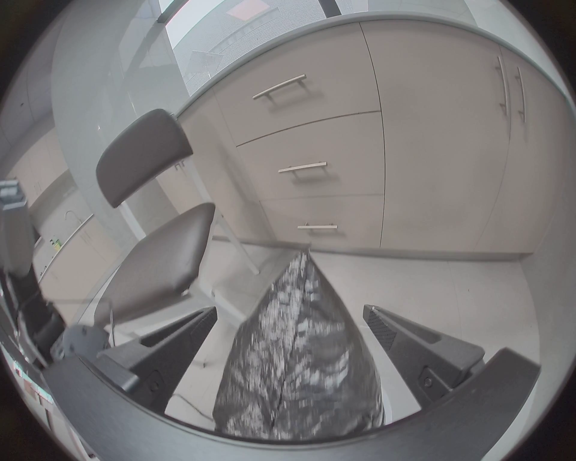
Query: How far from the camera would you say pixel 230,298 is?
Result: Estimated at 69 centimetres.
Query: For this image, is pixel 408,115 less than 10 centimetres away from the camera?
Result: No
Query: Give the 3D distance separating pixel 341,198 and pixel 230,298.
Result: Estimated: 66 centimetres.
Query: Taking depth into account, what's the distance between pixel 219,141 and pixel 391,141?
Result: About 54 centimetres, straight-line.
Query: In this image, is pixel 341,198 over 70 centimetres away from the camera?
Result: No
